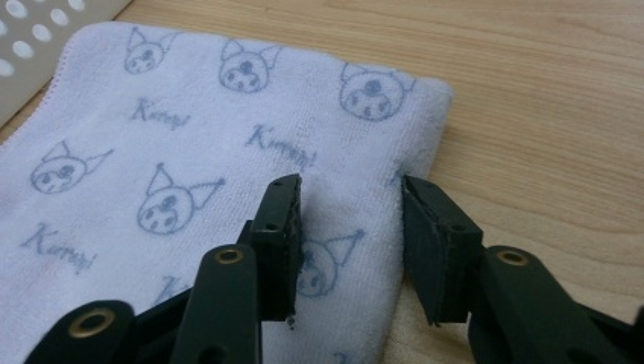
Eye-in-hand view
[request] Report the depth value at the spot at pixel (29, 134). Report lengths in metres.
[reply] 0.140 metres.
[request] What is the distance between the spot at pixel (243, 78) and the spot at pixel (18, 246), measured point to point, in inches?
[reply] 3.8 inches.
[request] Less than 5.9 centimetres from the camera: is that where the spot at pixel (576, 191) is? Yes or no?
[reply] No.
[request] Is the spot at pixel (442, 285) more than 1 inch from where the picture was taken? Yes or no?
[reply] Yes.
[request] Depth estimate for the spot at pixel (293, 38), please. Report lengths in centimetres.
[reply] 17.8 centimetres.
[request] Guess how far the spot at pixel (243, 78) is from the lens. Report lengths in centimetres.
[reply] 12.6 centimetres.
